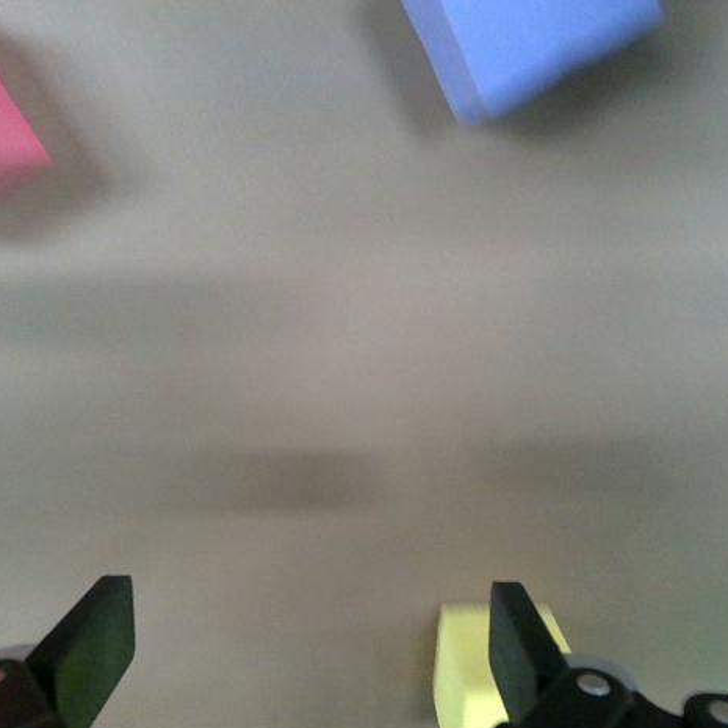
### After the wrist spins the camera 360 degrees about its viewing axis, where does the purple block at (534, 49) appear, right or left?
Right

### To centre the purple block at (534, 49) in a zoomed-in view, which direction should the image itself be dragged, right or left?
Left

